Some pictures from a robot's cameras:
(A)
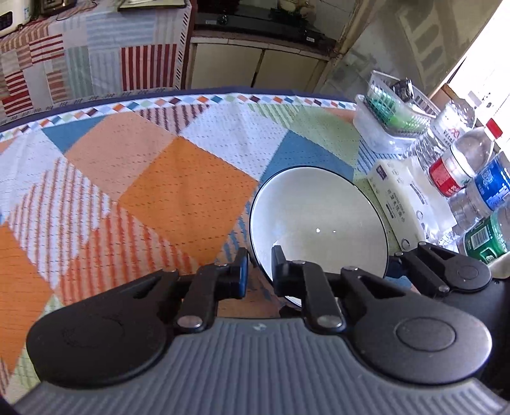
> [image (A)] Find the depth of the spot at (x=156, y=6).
0.63 m
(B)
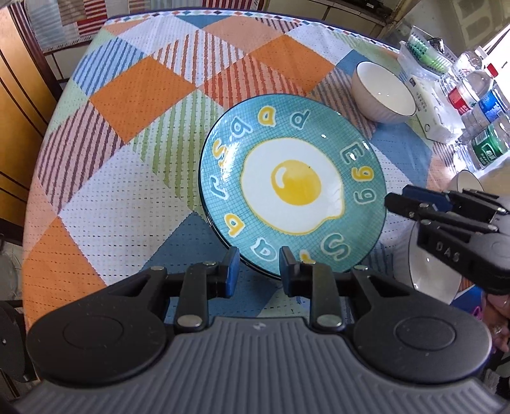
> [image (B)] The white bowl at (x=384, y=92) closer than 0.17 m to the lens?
nope
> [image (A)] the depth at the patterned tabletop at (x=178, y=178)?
0.26 m
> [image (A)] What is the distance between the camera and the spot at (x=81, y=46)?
0.63 m
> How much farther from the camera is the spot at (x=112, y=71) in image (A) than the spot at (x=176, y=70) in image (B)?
0.49 m
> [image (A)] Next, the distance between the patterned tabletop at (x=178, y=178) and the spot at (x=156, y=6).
0.85 m
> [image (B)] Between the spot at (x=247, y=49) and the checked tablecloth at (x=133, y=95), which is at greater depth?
the spot at (x=247, y=49)
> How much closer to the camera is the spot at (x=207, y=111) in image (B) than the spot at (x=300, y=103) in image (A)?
0.13 m
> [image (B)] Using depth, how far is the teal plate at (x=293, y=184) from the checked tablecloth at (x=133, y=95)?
0.25 m
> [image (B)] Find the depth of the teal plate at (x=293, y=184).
0.25 m
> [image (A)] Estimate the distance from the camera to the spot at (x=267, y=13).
1.03 m
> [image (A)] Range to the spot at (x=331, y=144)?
0.37 m
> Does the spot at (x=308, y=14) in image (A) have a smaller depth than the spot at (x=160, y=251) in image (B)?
nope
